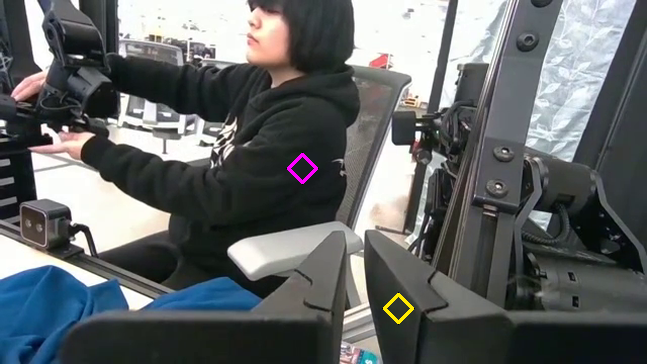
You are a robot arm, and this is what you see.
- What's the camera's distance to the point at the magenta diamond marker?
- around 0.505 m
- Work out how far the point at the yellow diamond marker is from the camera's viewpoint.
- around 0.073 m
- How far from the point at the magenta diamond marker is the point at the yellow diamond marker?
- around 0.439 m
